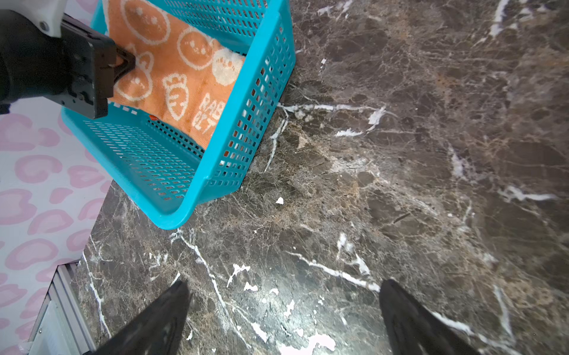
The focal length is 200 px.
- In photo terms, if a rope tied to the teal basket at pixel x=170, y=175 is pulled rightwards, does the teal basket at pixel x=170, y=175 move away from the centre or toward the centre? Format: JSON
- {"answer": "toward the centre"}
- Would rotating the camera to the left push the teal basket at pixel x=170, y=175 further from the centre of view? Format: JSON
- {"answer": "no"}
